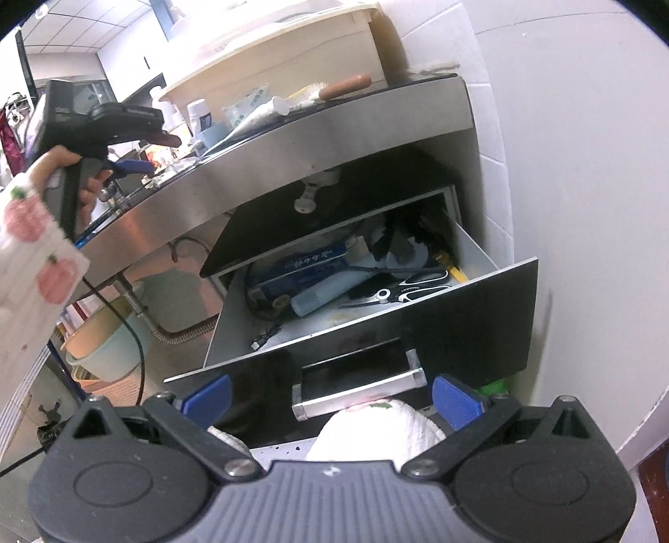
The distance between the lens and pixel (419, 215) is 19.0 inches.
The depth gap between pixel (308, 501) and the farther pixel (372, 149) is 11.9 inches.
From the look of it, pixel (315, 47) is 15.4 inches from the camera.
Pixel (264, 46) appears at a camera distance of 14.8 inches.
The camera is separated from pixel (537, 320) by 13.6 inches.
Pixel (87, 197) is at a depth of 9.3 inches.
